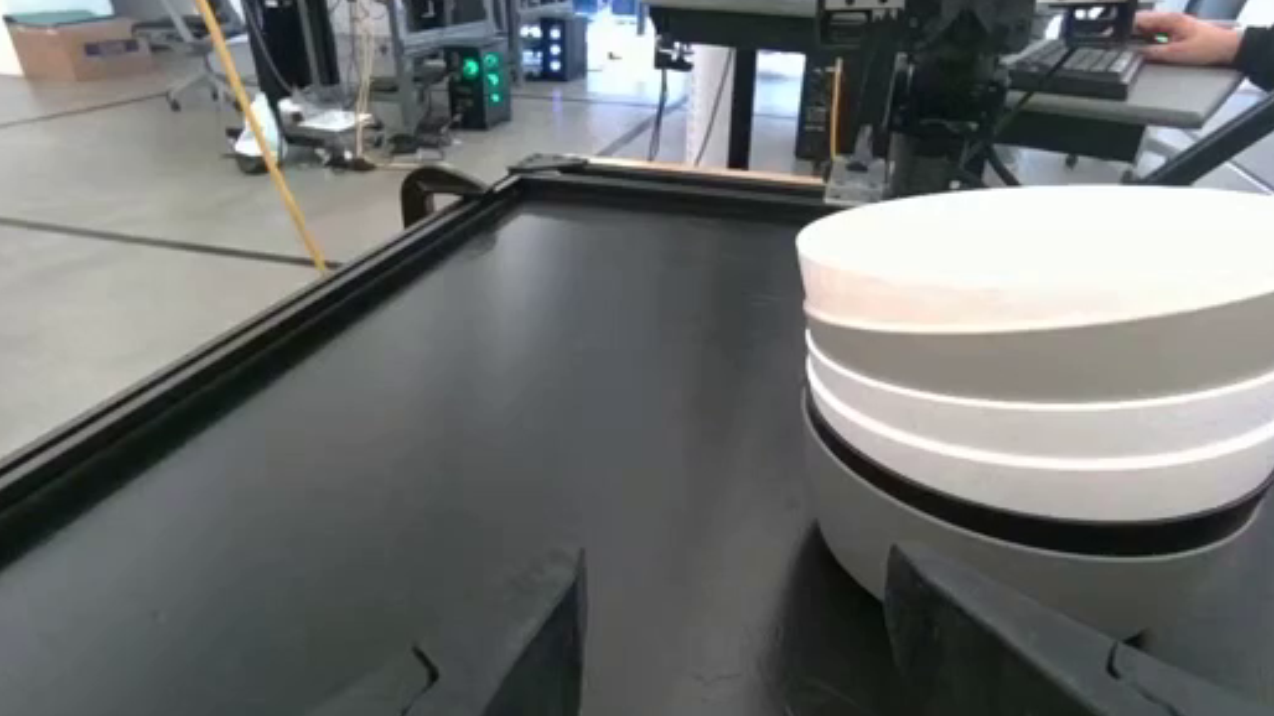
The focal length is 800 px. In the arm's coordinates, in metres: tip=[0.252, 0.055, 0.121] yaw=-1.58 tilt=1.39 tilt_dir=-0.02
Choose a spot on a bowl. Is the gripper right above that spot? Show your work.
Bowl: at (1161, 424)
Spot straight below the gripper: below the image
Error right in the image ≈ 0.117 m
Error up in the image ≈ 0.094 m
Image right, in the arm's axes = (cos(yaw), sin(yaw)) = (cos(-1.58), sin(-1.58)) = (-0.009, -1.000)
Image up, in the arm's axes = (-sin(yaw), cos(yaw)) = (1.000, -0.009)
Move = error right × image right + error up × image up = 0.117 × (-0.009, -1.000) + 0.094 × (1.000, -0.009) = (0.093, -0.118) m
Target = tip + move = (0.252, 0.055) + (0.093, -0.118) = (0.345, -0.063) m
Length of the move = √(0.093² + (-0.118)²) = 0.150 m
Lined up (within 0.02 m)? 0.150 ≥ 0.02, so no
